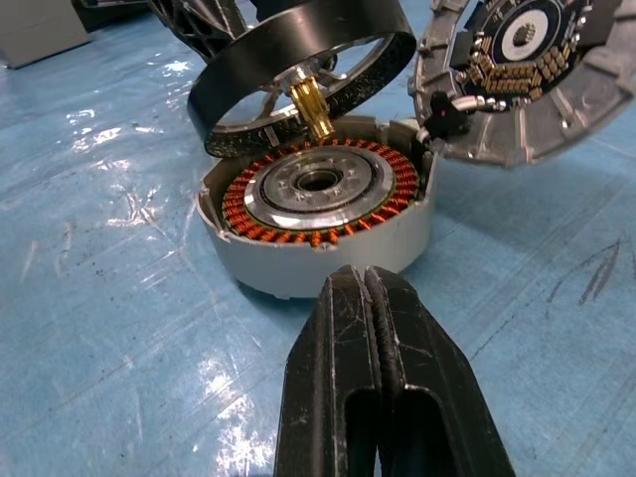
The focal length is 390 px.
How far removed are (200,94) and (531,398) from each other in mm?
130

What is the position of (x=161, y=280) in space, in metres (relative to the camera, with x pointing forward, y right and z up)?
(0.168, -0.065, -0.018)

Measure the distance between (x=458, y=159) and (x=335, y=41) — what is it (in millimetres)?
63

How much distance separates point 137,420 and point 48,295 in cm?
8.9

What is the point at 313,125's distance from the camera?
0.468 feet

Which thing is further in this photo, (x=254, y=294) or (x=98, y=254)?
(x=98, y=254)

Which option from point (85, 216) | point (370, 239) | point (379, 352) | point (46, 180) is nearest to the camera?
point (379, 352)

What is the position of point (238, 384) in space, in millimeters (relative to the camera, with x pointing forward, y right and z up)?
(125, -24, -46)

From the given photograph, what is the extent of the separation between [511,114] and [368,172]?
1.97 inches

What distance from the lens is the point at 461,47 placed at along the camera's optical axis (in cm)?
15.0

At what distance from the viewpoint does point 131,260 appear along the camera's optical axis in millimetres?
182

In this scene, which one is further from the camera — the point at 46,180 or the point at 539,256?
the point at 46,180

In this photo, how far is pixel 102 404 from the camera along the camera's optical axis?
127mm

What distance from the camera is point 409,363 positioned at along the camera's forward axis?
0.06 meters

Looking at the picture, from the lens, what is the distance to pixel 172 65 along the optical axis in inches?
17.21

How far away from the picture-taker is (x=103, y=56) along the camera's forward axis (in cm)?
53.7

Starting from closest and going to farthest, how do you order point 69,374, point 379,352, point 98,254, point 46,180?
point 379,352, point 69,374, point 98,254, point 46,180

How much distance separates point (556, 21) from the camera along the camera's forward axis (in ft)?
0.39

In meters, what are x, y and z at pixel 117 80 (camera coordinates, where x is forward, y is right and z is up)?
(0.431, -0.216, 0.176)

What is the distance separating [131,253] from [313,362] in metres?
0.15

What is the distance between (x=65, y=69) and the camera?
1.701ft

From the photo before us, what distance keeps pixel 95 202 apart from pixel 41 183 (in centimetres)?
6.5

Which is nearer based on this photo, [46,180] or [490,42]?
[490,42]
